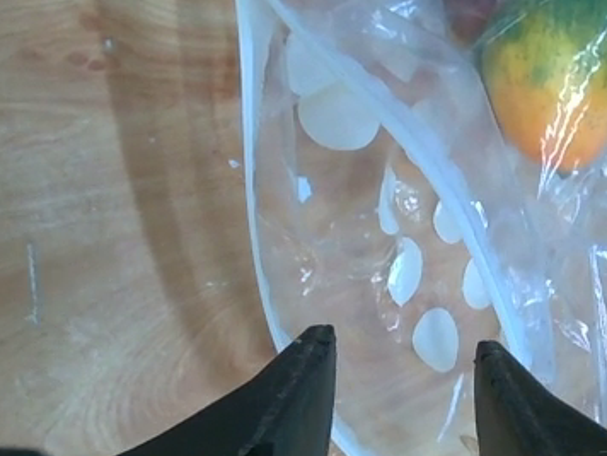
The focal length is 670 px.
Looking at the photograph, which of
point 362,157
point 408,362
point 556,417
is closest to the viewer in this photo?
point 556,417

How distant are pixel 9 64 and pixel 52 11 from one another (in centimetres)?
1.8

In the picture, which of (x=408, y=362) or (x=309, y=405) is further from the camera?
(x=408, y=362)

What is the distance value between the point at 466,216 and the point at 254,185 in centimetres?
8.4

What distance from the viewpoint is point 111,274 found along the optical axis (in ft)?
0.665

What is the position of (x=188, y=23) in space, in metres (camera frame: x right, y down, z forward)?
(-0.034, -0.062, 0.213)

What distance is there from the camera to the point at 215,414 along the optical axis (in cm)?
9.7

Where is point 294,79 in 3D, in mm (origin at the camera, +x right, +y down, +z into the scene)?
(-2, -50, 230)

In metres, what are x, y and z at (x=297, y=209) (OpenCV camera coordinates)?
(-0.002, -0.007, 0.242)

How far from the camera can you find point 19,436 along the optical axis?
7.47 inches

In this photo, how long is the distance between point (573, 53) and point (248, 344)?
17.0cm

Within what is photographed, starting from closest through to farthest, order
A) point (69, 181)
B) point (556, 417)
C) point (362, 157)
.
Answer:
point (556, 417), point (69, 181), point (362, 157)

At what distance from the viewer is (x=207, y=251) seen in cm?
22.2

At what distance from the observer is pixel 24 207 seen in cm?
18.8

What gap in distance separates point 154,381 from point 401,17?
152 mm

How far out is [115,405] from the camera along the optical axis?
206 millimetres

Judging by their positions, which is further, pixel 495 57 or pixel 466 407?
pixel 466 407

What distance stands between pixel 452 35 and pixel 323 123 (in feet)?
0.223

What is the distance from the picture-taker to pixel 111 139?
0.201m

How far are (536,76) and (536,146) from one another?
31mm

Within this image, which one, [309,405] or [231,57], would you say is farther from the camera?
[231,57]

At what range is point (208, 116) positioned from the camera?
8.62 inches

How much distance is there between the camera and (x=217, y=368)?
22.7 cm
